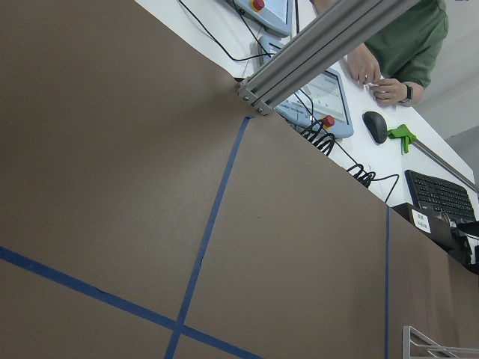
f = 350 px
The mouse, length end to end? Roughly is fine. 10 cm
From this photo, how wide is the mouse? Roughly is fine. 6 cm
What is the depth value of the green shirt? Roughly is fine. 129 cm
